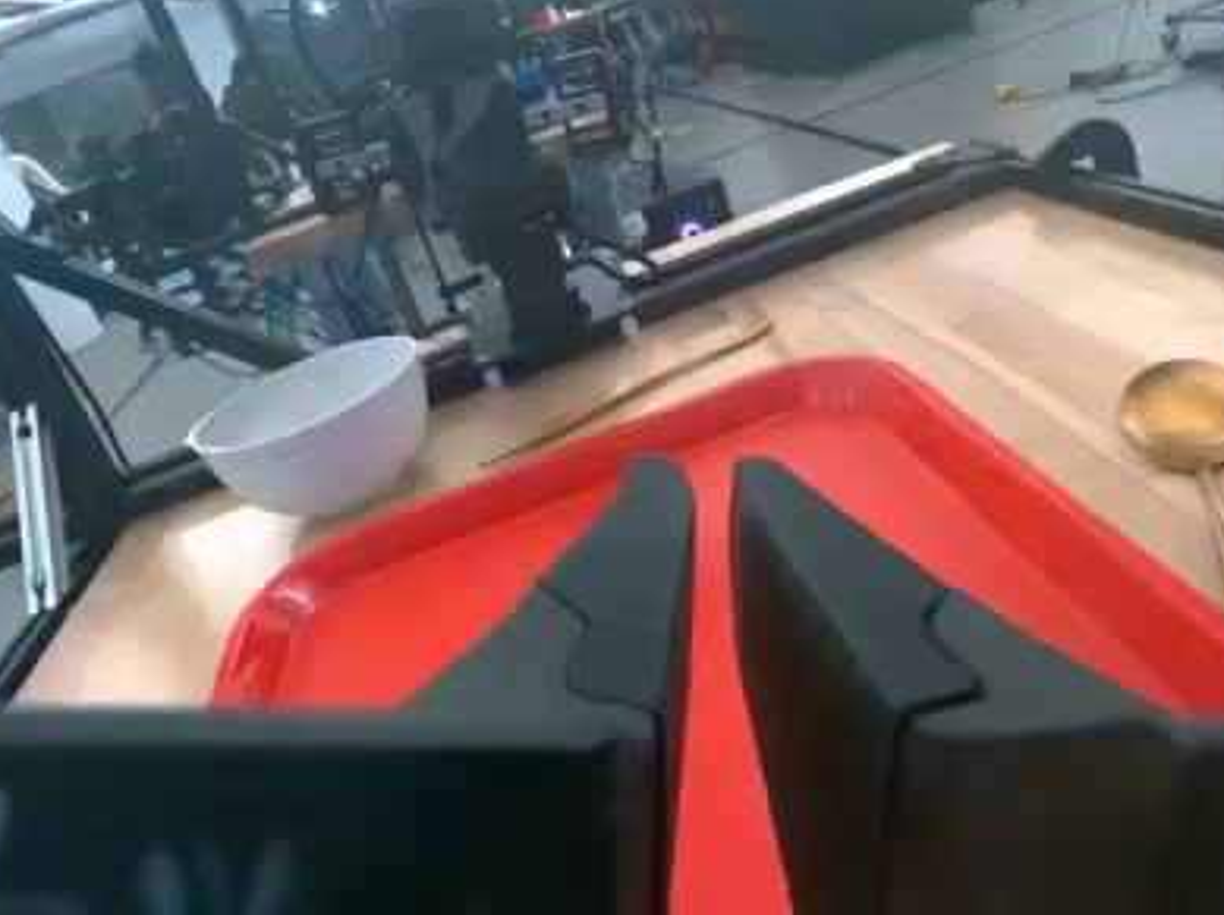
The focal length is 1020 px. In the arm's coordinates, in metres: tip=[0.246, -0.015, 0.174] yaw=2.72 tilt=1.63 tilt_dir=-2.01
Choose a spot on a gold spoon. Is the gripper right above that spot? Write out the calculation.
Gold spoon: pixel (1187, 397)
Going straight down, the gripper lands: below the picture
Error right in the picture: about 0.176 m
Error up in the picture: about 0.282 m
Picture right, in the arm's axes = (cos(yaw), sin(yaw)) = (cos(2.72), sin(2.72)) = (-0.912, 0.409)
Picture up, in the arm's axes = (-sin(yaw), cos(yaw)) = (-0.409, -0.912)
Move = error right * picture right + error up * picture up = 0.176 * (-0.912, 0.409) + 0.282 * (-0.409, -0.912) = (-0.276, -0.185) m
Goal = tip + move = (0.246, -0.015) + (-0.276, -0.185) = (-0.030, -0.200) m
Length of the move = sqrt((-0.276)^2 + (-0.185)^2) = 0.332 m
Lined up (within 0.02 m)? 0.332 >= 0.02, so no
